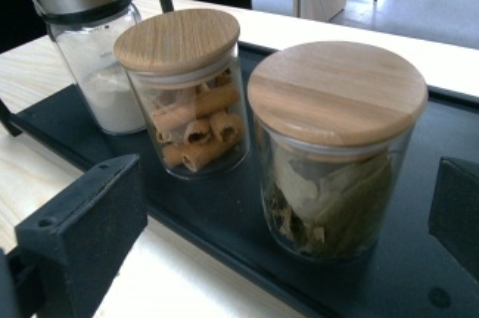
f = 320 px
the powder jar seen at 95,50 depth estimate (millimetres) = 191
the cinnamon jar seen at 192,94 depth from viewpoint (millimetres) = 161
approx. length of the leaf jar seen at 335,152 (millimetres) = 102
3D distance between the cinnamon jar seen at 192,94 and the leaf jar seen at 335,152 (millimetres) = 84
